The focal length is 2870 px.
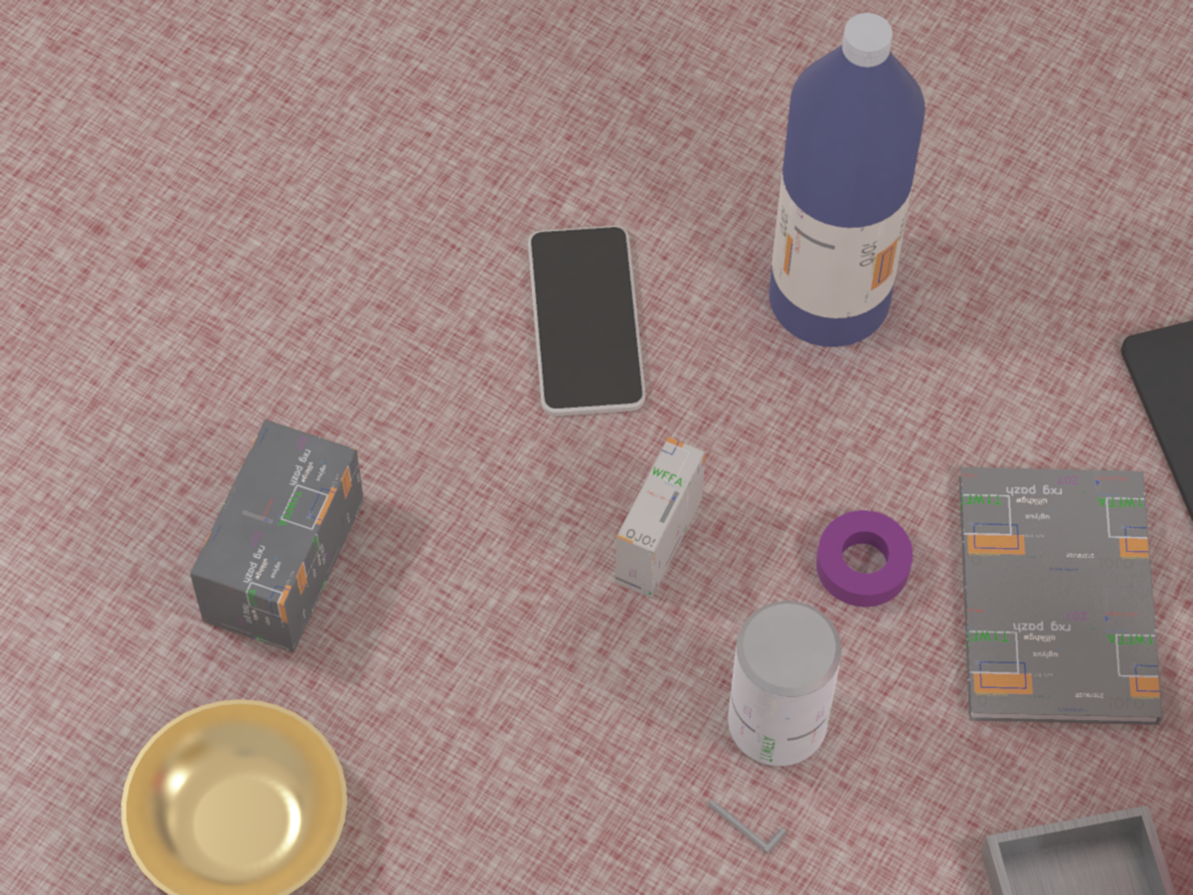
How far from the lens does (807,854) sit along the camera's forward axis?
1.859m

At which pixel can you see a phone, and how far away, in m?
(586,321), 2.042 m

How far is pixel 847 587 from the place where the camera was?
1.930 meters

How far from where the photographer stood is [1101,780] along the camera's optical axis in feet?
6.184

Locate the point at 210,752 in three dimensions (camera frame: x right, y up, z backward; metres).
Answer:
(-0.253, -0.200, -1.878)

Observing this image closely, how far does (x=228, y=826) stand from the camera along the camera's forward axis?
1861 millimetres

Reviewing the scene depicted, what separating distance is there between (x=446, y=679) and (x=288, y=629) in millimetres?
111

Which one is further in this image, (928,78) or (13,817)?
(928,78)

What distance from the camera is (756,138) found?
212.8 centimetres

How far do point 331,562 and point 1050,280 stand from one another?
1.834 feet

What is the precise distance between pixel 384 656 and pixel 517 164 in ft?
1.336

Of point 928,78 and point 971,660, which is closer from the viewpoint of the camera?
point 971,660

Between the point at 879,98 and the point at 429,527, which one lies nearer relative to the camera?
the point at 879,98

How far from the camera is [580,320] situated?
80.40 inches

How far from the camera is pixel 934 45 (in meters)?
2.171

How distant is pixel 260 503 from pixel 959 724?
48.6 cm

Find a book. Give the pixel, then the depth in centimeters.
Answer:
(1058, 597), 193.4 centimeters

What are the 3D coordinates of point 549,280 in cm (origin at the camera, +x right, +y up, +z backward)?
(-3.4, 12.0, -205.8)

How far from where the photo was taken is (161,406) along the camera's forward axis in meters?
2.016
